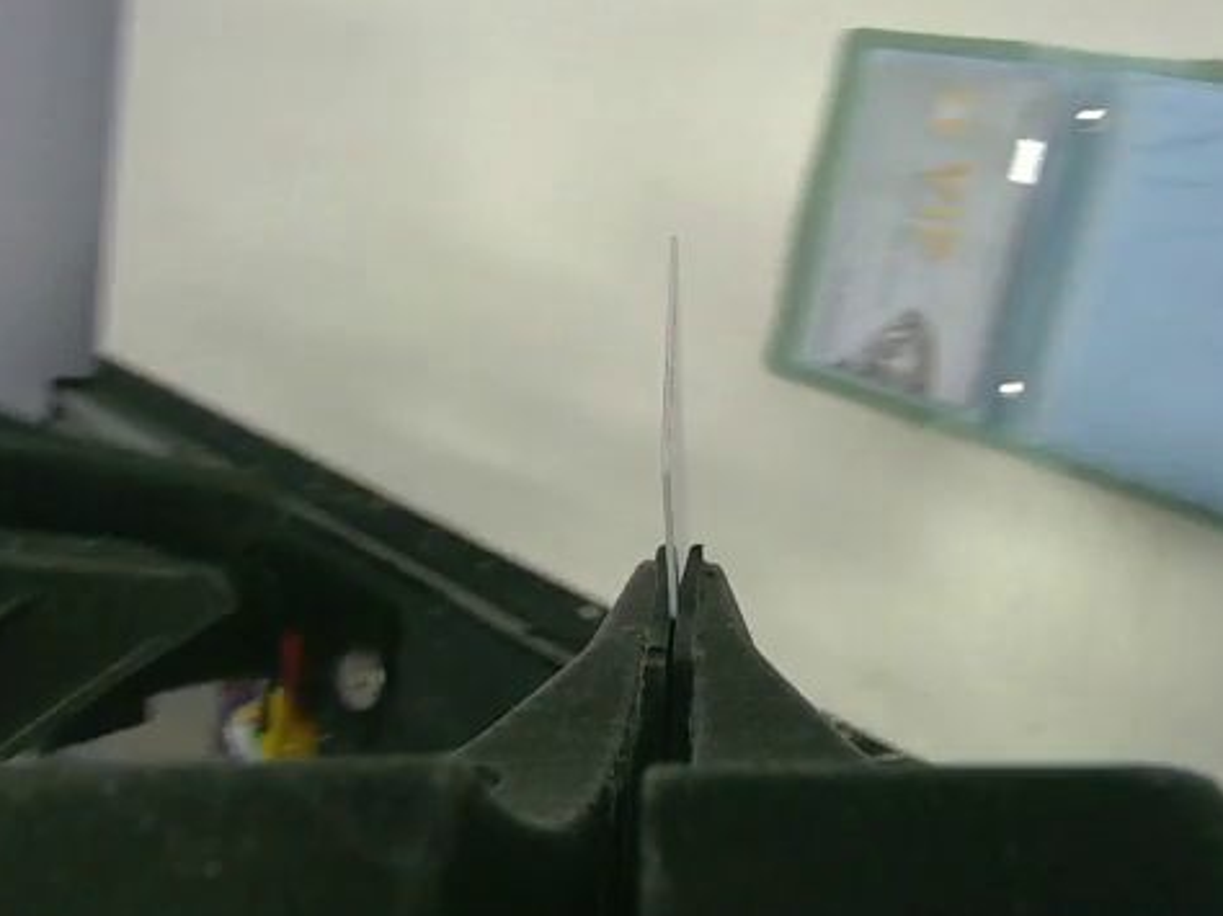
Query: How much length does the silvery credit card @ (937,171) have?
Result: 4 inches
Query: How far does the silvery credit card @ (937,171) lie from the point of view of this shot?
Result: 11 inches
